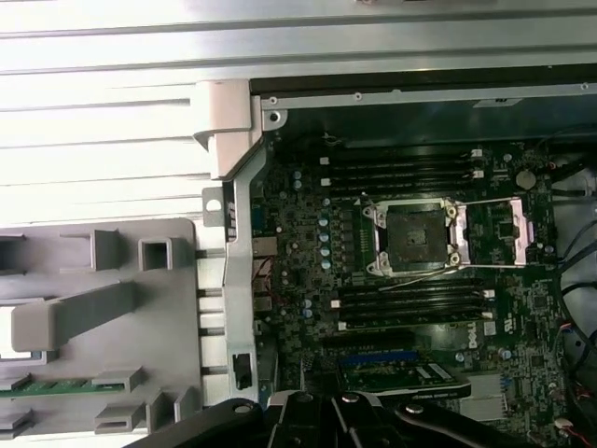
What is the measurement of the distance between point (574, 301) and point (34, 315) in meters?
0.478

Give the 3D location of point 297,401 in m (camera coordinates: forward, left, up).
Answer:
(0.109, 0.000, -0.051)

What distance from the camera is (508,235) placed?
0.368 meters

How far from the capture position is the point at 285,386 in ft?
1.170

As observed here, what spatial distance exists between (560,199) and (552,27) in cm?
18.5

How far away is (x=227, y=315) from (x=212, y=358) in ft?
0.630

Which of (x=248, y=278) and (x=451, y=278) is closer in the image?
(x=248, y=278)

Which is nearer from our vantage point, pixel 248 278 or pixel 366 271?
pixel 248 278

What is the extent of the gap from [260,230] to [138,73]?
0.211 meters

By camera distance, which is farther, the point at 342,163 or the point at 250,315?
the point at 342,163

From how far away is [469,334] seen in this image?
364 millimetres

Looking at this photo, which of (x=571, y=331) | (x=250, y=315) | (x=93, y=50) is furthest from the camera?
(x=93, y=50)

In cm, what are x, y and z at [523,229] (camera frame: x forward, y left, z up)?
(31.1, -19.3, -0.1)

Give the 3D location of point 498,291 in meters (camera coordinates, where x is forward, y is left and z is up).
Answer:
(0.366, -0.201, -0.064)

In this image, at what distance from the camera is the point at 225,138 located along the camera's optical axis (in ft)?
0.706

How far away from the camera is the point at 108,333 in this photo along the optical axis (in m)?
0.369

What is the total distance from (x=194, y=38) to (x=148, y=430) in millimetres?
386

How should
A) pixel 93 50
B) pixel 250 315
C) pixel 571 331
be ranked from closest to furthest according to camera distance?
pixel 250 315
pixel 571 331
pixel 93 50

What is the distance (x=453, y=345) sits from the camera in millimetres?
363

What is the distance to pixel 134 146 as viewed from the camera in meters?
0.382

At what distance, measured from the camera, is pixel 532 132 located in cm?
34.4

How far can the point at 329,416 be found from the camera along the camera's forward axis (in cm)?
11.1

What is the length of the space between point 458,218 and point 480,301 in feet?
0.271
